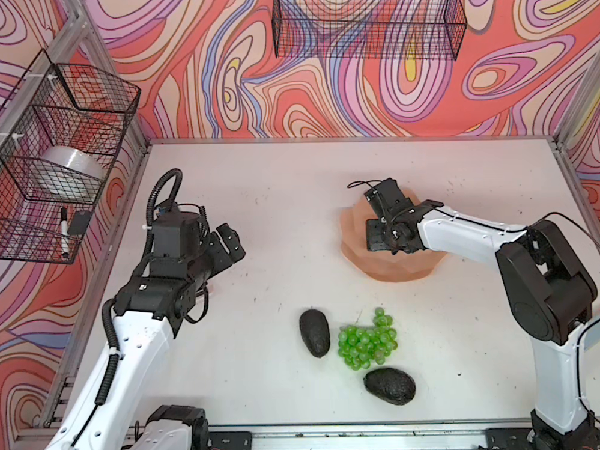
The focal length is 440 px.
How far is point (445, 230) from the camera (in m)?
0.673
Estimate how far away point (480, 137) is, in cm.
128.7
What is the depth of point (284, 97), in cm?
117.0
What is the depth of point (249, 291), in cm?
95.6
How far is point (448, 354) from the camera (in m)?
0.872
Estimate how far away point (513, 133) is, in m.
1.290
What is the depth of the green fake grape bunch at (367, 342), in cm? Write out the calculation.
Actual size ≈ 11.4 cm
Endpoints: (341, 357), (393, 328)
Apparent size = √((393 - 341)² + (357 - 328)²) = 60 px
Distance from the camera = focal length × actual size / apparent size = 440 × 11.4 / 60 = 83.6 cm
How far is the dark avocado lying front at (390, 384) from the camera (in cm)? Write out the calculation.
Actual size ≈ 8.9 cm
Endpoints: (367, 373), (413, 396)
Apparent size = √((413 - 367)² + (396 - 373)²) = 51 px
Distance from the camera = focal length × actual size / apparent size = 440 × 8.9 / 51 = 76.8 cm
